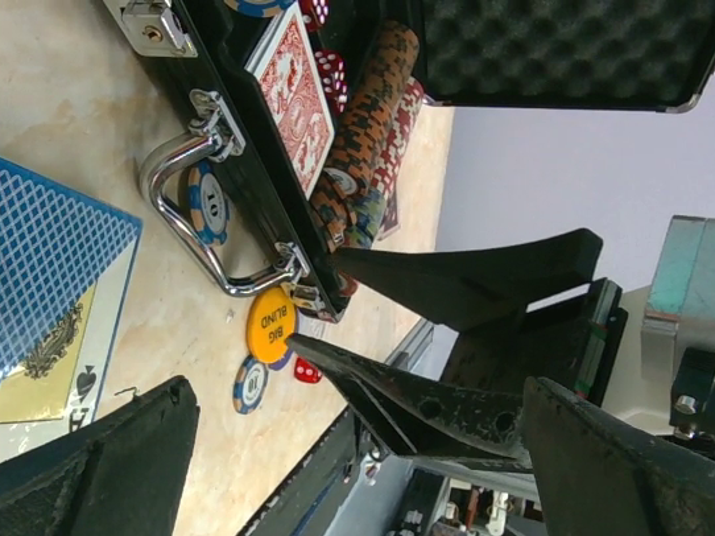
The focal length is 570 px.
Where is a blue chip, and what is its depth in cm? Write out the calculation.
Pixel: (249, 386)
Opposite edges: (241, 412), (258, 362)
Apparent size = √((258 − 241)² + (412 − 362)²) = 53 px
Real size ≈ 3.2 cm
Depth = focal length × real size / apparent size = 570 × 3.2 / 53 = 34.4 cm
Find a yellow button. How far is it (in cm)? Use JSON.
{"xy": [269, 326], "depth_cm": 35.7}
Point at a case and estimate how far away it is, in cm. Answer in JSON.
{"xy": [515, 53], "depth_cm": 42.2}
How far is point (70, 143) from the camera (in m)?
0.193
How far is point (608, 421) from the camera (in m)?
0.110
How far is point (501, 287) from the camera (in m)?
0.239
